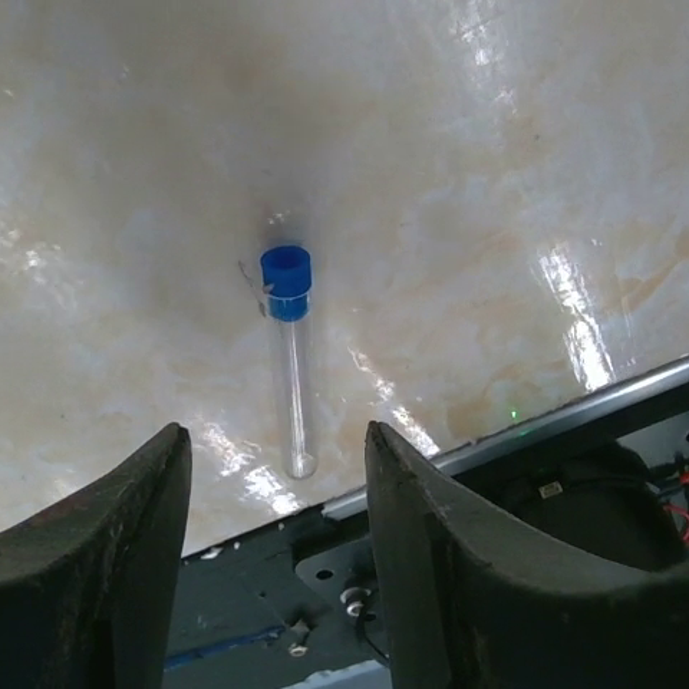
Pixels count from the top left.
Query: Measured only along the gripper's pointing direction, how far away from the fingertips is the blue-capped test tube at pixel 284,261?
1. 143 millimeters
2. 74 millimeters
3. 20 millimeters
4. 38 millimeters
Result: 4
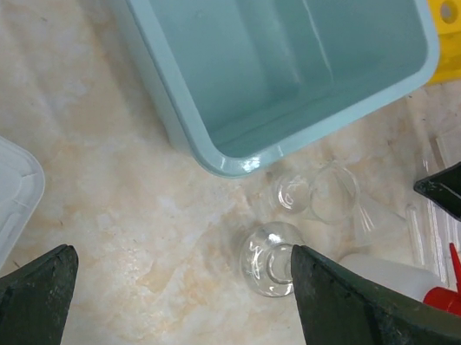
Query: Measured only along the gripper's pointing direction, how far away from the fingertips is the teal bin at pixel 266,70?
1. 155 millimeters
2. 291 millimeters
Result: 2
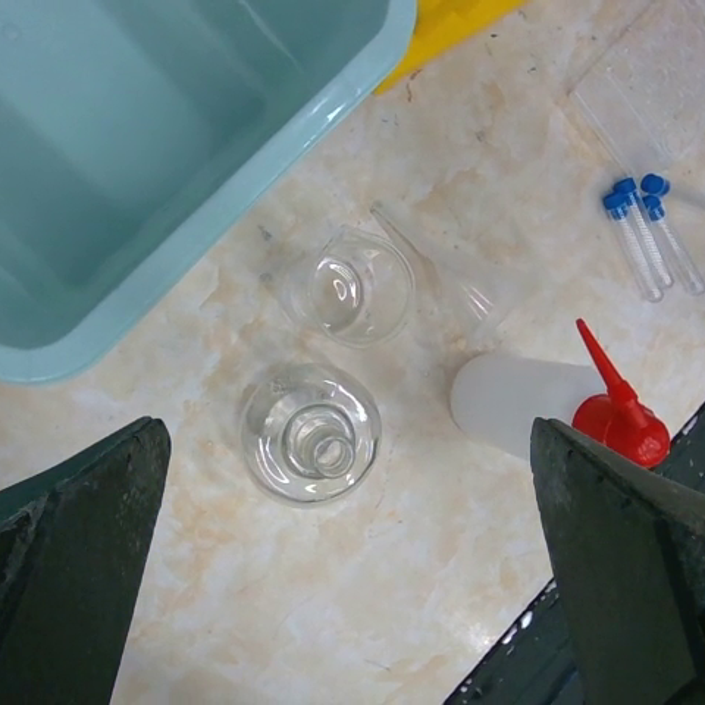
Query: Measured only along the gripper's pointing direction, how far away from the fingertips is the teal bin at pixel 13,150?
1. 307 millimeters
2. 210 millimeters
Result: 2
